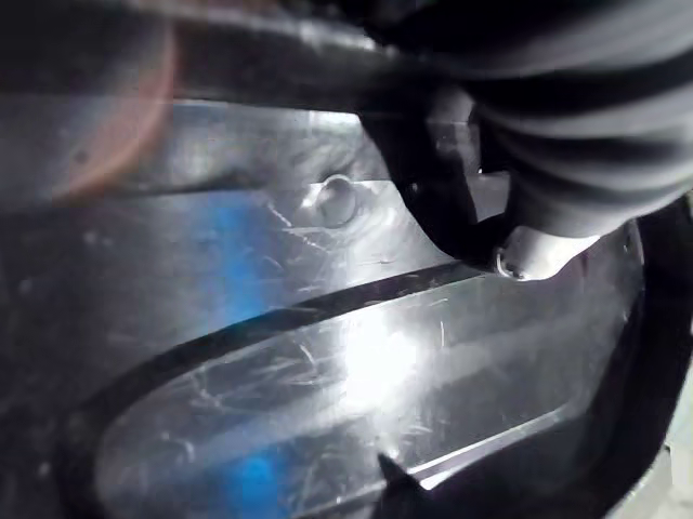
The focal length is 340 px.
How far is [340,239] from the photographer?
88mm

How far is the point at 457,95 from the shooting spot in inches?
3.47

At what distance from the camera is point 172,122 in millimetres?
70

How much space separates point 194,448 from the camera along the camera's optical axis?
0.256 feet

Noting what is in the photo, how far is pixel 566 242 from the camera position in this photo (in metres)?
0.078

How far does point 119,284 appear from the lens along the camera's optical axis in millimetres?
70

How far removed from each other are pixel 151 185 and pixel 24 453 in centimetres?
5.9

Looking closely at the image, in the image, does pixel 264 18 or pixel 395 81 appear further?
pixel 395 81

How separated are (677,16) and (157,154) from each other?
11.9 centimetres

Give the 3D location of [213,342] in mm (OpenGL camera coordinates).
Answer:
(-32, -15, -78)

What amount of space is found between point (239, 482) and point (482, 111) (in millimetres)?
101

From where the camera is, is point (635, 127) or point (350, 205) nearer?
point (635, 127)

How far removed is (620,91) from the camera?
6.3cm

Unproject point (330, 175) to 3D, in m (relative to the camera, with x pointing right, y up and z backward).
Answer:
(-0.006, 0.026, -0.085)

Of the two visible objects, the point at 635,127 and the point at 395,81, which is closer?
the point at 635,127

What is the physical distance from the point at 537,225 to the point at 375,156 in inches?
1.69

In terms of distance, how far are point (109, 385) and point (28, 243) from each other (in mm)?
32

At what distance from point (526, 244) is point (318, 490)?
83mm

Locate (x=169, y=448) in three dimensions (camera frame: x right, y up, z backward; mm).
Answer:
(-42, -38, -76)

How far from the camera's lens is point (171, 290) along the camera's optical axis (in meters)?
0.074

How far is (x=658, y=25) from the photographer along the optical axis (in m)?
0.076
